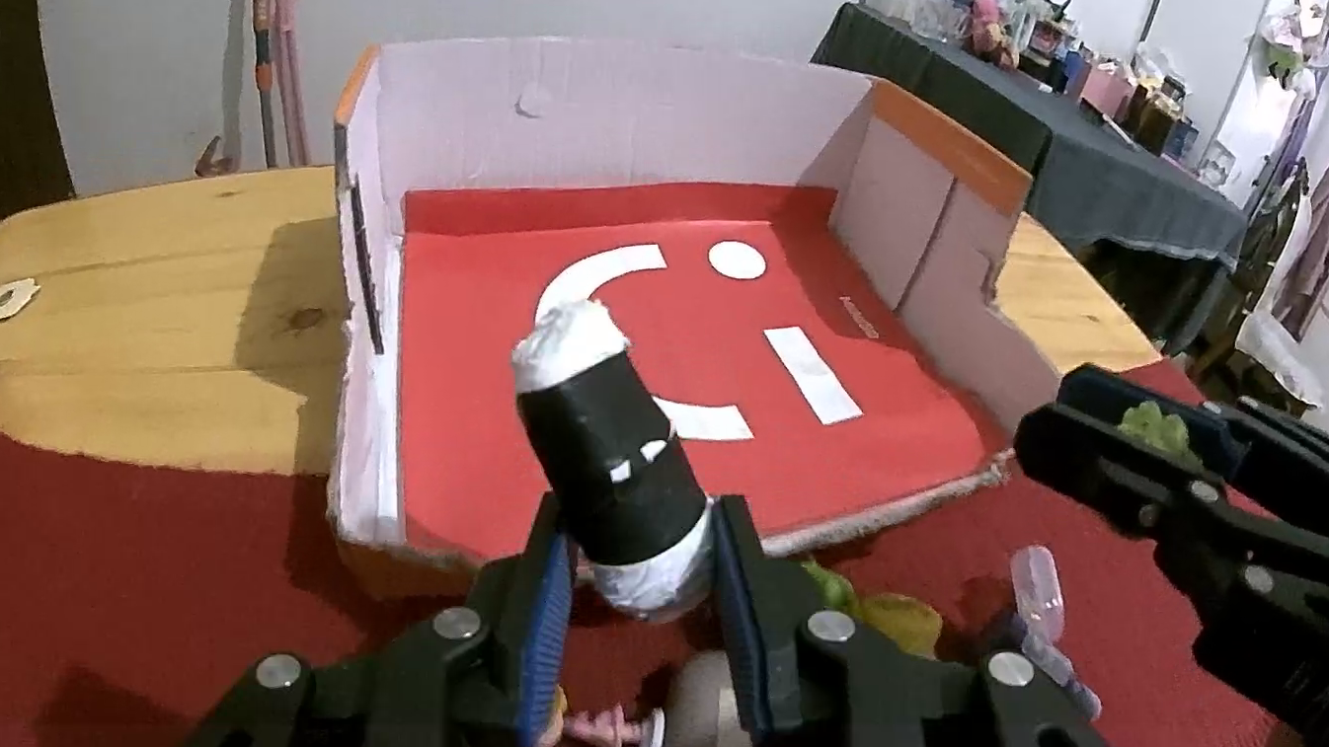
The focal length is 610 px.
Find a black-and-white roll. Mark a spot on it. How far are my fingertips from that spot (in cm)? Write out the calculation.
Where the fingertips would meet: pixel (641, 514), depth ≈ 13.1 cm
Black-and-white roll: pixel (633, 504), depth ≈ 9.8 cm
Ahead = object depth − fingertip depth = 9.8 − 13.1 = -3.3 cm
Right of the fingertips ≈ -0.1 cm
Down from the fingertips ≈ -1.0 cm
Straight-line distance = √(ahead² + right² + down²) = √((-3.3)² + (-0.1)² + (-1.0)²) = 3.4 cm
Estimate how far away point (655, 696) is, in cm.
15.9
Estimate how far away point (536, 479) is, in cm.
20.5
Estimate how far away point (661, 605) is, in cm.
10.3
